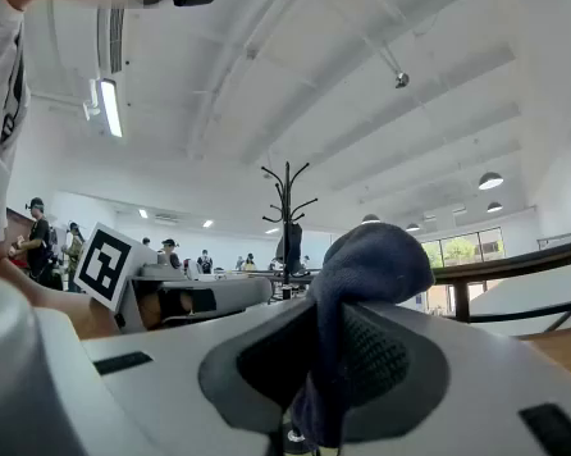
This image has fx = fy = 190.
[INFO] the blue cloth at <357, 263> camera range: 0.10 meters
[INFO] farther target (the coat stand at <287, 206>, pixel <501, 165>): Pixel <501, 165>
[INFO] viewer distance to pixel <191, 71>: 2.71 meters
[INFO] the blue cloth at <357, 263> distance from pixel <191, 71>: 4.16 meters
[INFO] direct distance the coat stand at <287, 206>–pixel <501, 165>: 7.25 meters
[INFO] pixel <389, 366> vs pixel <325, 342> nearer: Pixel <389, 366>
[INFO] pixel <434, 62> vs pixel <333, 204> closest: Pixel <434, 62>
[INFO] Euclidean distance pixel <434, 62> to pixel <333, 204>: 5.34 meters
